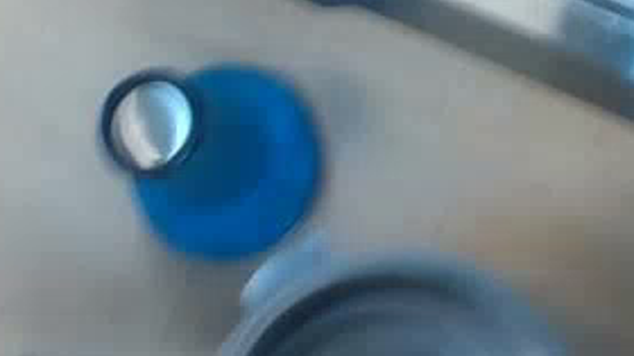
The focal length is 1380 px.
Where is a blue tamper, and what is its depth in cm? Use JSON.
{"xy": [216, 146], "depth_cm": 31.6}
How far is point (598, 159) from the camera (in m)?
0.358
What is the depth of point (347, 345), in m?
0.241
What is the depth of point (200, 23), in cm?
37.7
